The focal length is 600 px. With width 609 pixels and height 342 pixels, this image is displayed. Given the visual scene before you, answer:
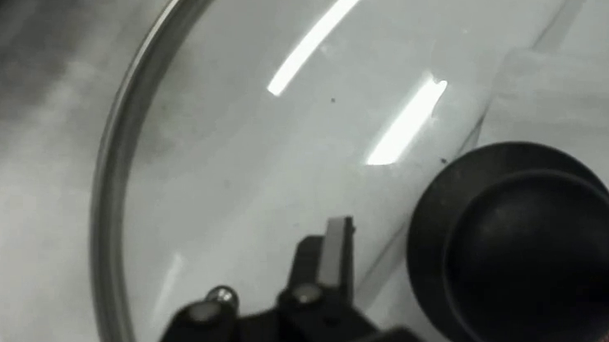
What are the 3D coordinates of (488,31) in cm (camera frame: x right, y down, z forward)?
(6.1, -4.6, 19.5)

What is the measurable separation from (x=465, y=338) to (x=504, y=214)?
0.111 feet

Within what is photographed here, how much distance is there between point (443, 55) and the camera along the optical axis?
7.73 inches

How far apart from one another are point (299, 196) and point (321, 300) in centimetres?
8.4

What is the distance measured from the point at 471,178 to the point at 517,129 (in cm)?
4.5

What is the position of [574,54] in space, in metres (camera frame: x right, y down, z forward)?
(0.090, -0.039, 0.193)

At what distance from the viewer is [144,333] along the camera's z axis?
20.6 centimetres

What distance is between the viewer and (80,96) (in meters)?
0.206

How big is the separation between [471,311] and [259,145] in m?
0.091

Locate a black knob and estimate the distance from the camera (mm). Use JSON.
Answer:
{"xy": [535, 266], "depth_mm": 142}

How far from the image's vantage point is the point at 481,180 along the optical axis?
0.518 feet

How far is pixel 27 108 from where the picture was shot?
20.8 cm

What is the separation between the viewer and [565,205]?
0.470 ft

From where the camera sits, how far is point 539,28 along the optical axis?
0.637 feet

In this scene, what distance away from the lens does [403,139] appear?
19.7 cm
